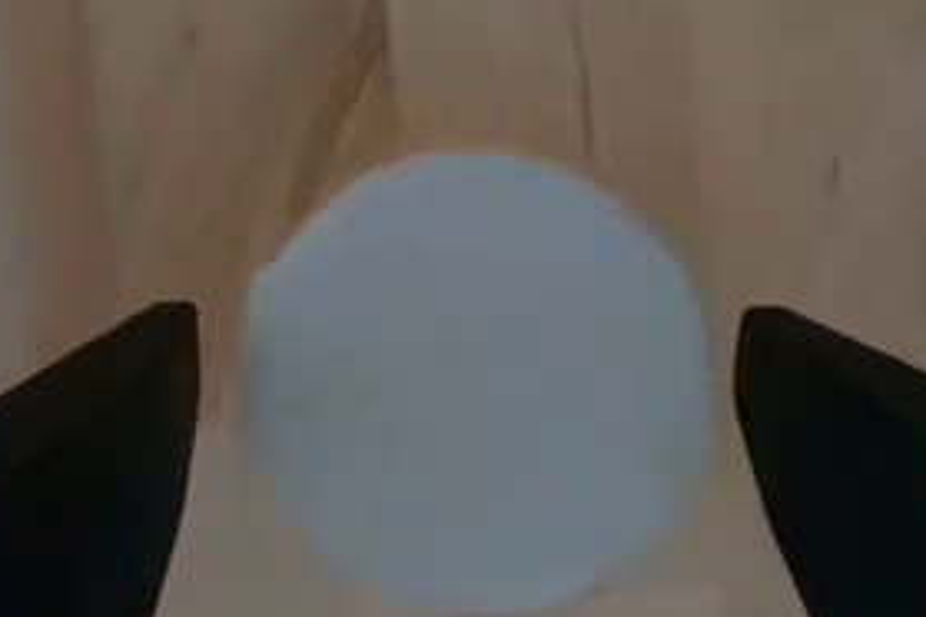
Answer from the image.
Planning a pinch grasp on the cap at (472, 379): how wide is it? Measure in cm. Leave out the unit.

4.5

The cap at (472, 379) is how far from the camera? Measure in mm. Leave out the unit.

105

